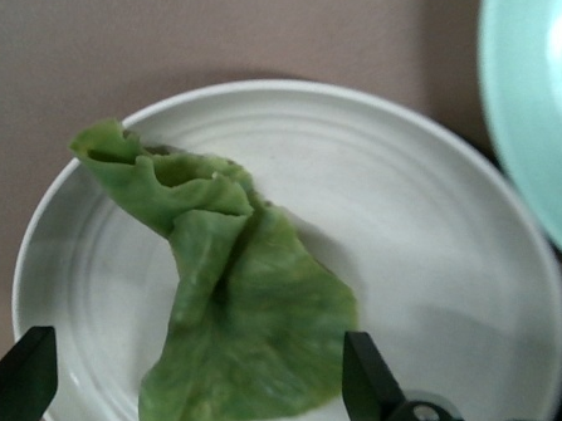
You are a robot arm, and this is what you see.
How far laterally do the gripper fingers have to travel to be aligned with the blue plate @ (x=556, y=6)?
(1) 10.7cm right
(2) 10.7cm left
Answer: 1
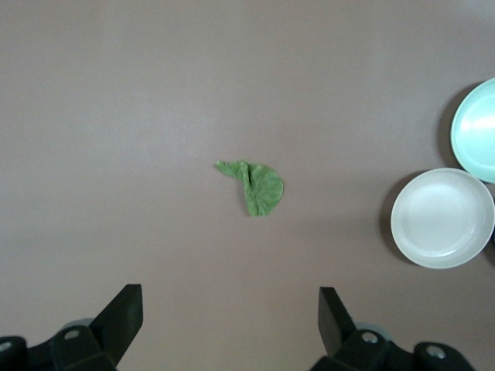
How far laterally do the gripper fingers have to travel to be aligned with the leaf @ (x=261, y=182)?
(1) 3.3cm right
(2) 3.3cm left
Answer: 1
